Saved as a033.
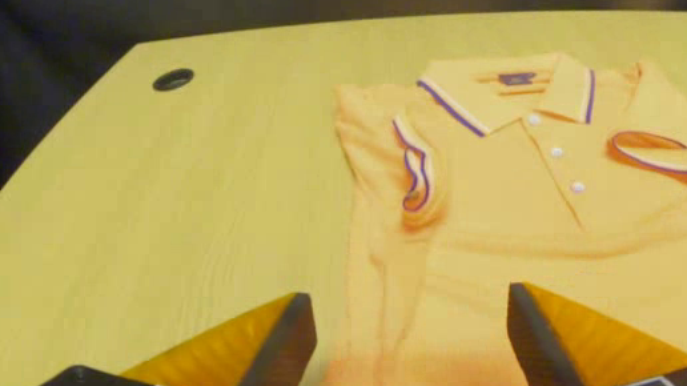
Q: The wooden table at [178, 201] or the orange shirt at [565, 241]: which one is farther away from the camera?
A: The wooden table is the more distant one.
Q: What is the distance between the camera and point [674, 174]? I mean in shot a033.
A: Looks like 250 millimetres.
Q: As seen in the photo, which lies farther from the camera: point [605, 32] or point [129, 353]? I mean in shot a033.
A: I think point [605, 32].
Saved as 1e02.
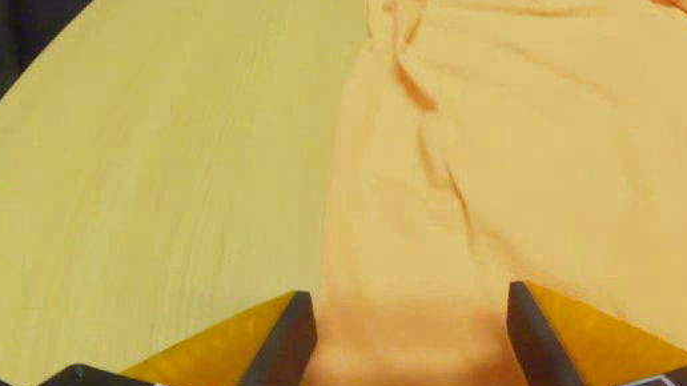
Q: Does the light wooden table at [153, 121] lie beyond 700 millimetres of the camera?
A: no
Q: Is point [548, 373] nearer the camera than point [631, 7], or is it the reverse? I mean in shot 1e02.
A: I'd say point [548, 373].
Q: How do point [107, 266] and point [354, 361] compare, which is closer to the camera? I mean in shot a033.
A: point [354, 361]
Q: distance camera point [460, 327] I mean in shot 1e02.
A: The depth is 172 millimetres.
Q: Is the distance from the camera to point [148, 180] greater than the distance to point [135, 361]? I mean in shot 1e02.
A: yes
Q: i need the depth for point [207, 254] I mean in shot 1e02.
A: It's about 214 millimetres away.
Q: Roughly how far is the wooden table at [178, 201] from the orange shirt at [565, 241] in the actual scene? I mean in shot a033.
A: The distance is about 282 millimetres.
